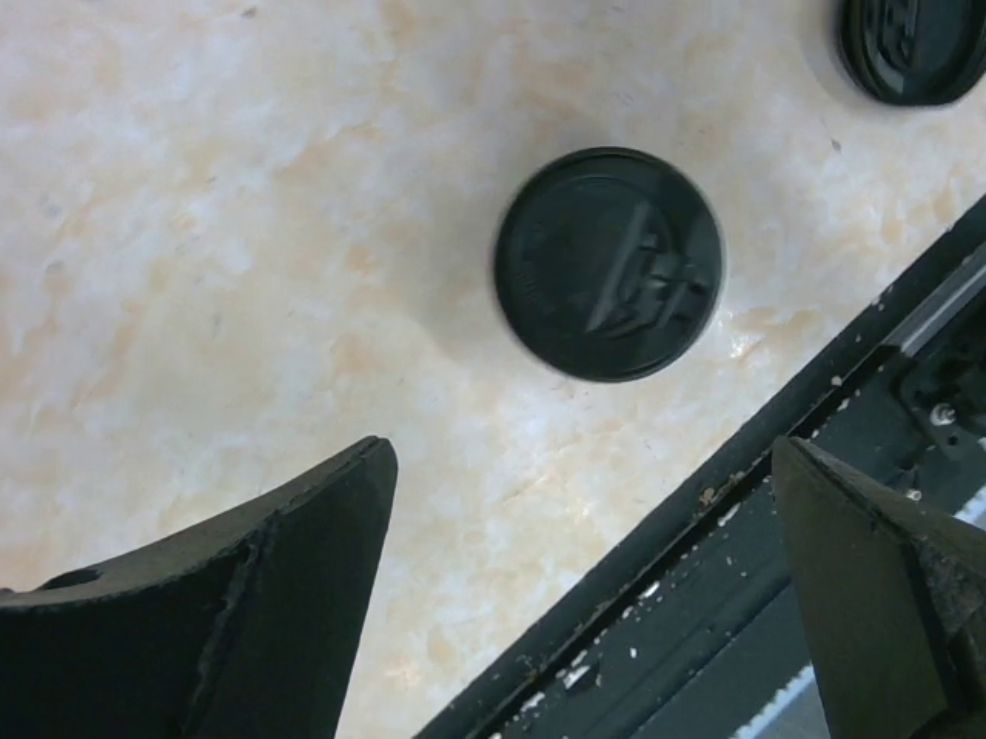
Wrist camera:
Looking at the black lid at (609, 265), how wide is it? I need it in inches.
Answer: 3.4
